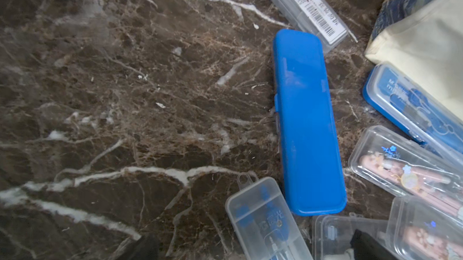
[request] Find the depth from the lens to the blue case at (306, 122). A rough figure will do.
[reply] Somewhere near 17 cm.
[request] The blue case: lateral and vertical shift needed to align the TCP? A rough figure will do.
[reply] About 4 cm right and 2 cm up.
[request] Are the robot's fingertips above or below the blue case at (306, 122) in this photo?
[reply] In the photo, the robot's fingertips are below the blue case at (306, 122).
